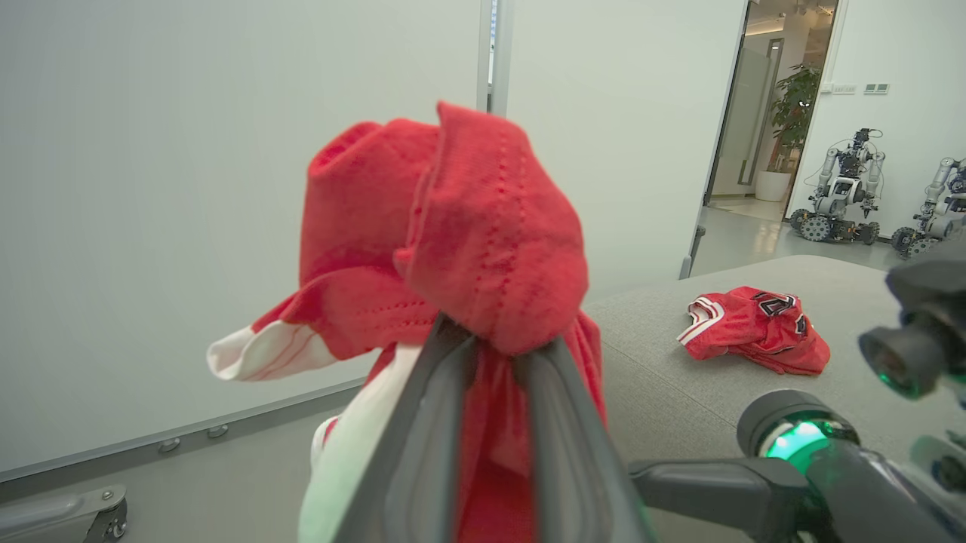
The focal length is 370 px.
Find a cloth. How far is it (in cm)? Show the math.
Location: (749, 321)
Opposite edges: (751, 359), (763, 291)
Size in the image = sqrt((763 - 751)^2 + (359 - 291)^2) = 69 px
Actual size: about 9.7 cm
Distance = focal length * actual size / size in the image = 370 * 9.7 / 69 = 52.0 cm
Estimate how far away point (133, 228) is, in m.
0.57
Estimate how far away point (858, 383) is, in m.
0.48
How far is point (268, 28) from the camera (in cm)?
58.6
